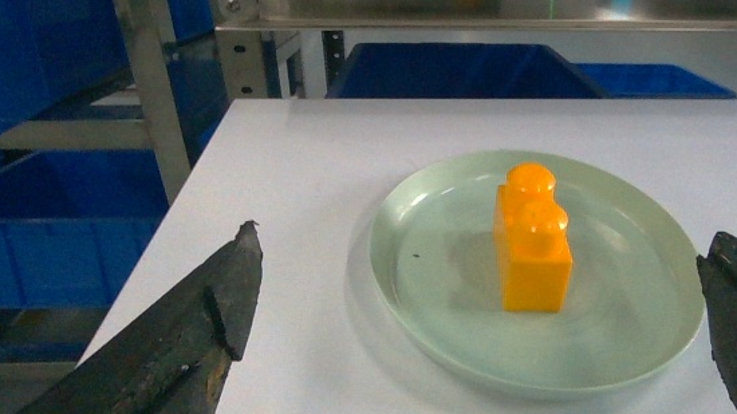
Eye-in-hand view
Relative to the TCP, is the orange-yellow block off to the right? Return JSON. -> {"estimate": true}
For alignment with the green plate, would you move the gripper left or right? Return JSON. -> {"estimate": "right"}
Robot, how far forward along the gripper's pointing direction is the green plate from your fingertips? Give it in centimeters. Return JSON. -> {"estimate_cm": 12}
